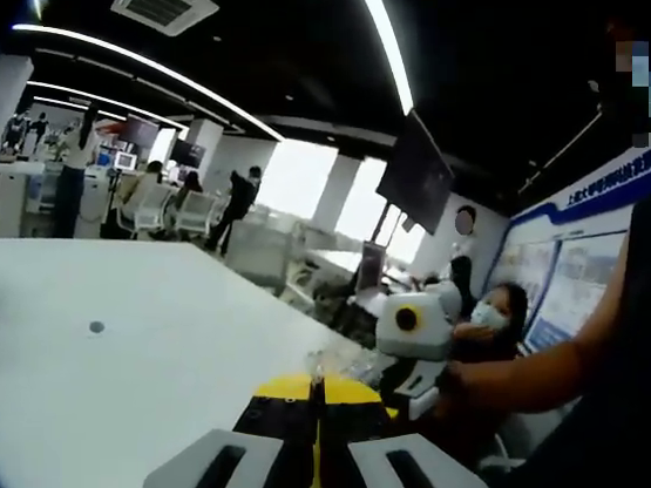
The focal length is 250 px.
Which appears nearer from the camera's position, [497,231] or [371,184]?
[497,231]

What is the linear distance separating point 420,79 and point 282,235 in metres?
2.14

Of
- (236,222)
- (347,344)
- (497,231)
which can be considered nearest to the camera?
(347,344)

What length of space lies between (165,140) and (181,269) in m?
6.77

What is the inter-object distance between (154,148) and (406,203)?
7.21 m

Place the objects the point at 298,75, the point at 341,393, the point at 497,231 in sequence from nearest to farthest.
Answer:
the point at 341,393
the point at 298,75
the point at 497,231

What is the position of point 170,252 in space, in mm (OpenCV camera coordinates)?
(-679, 30, 941)

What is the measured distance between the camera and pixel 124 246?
0.77m

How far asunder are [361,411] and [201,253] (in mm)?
1205

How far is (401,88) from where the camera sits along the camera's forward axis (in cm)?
185.3

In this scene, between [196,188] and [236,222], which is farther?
[196,188]

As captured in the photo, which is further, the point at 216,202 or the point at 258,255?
the point at 216,202

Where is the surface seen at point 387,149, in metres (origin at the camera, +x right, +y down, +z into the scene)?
(1.185, -1.805, 4.404)

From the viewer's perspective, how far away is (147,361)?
0.35 m

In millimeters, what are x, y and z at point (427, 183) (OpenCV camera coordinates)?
(448, -269, 1008)

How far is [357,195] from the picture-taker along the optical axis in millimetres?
4892

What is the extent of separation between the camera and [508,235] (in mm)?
3394

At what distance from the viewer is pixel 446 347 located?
0.636ft

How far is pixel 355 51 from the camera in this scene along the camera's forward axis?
2.05 meters

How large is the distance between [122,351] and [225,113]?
598.1 cm

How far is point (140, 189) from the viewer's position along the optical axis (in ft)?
6.66

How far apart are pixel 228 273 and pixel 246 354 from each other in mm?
536

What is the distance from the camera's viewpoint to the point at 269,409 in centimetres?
6.9
